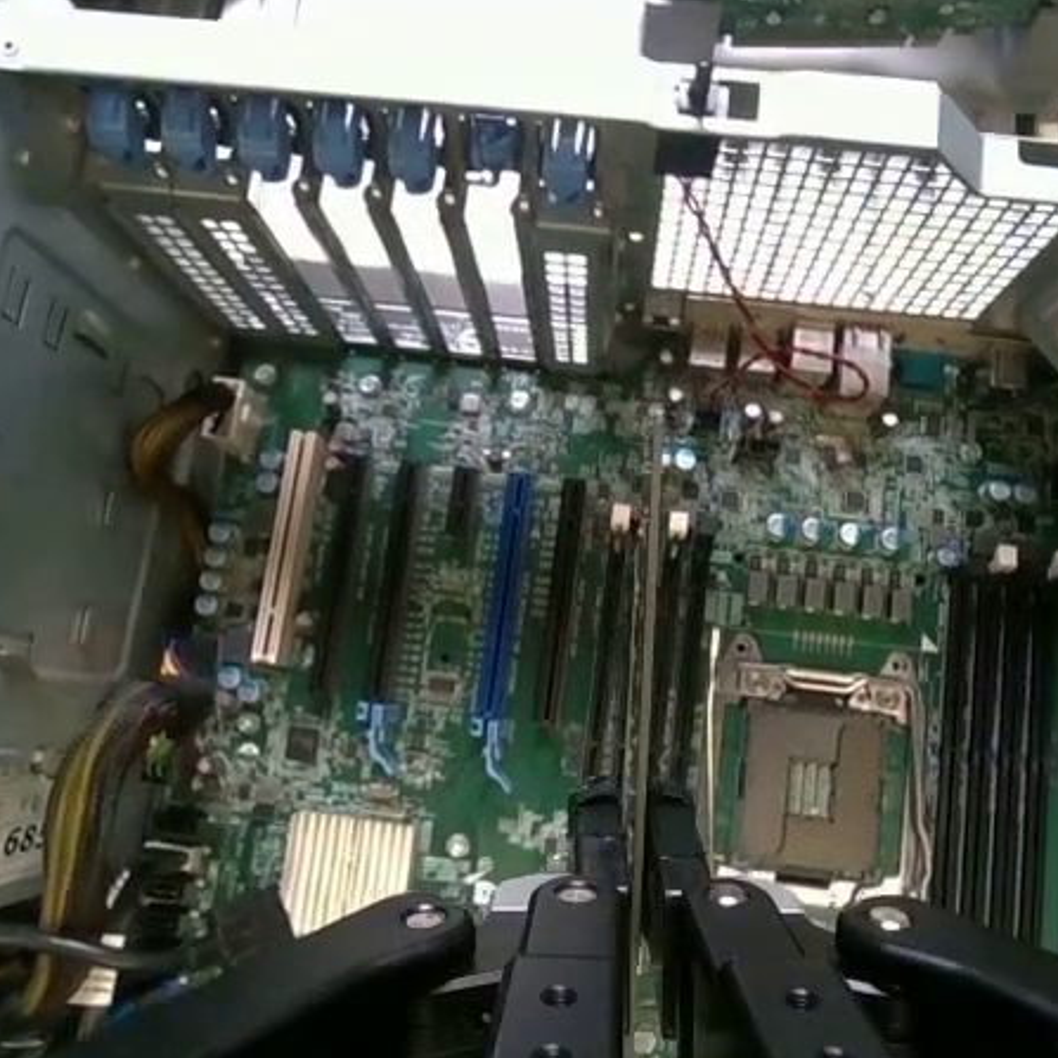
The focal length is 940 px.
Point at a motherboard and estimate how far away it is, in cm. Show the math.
Position in the image: (488, 590)
Endpoints: (171, 645), (945, 636)
Span in pixels = √((945 - 171)² + (645 - 636)²) = 774 px
Real span ≈ 27.2 cm
Depth = focal length × real span / span in pixels = 940 × 27.2 / 774 = 33.0 cm
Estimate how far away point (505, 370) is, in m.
0.358
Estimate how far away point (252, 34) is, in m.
0.215
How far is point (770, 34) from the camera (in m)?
0.375
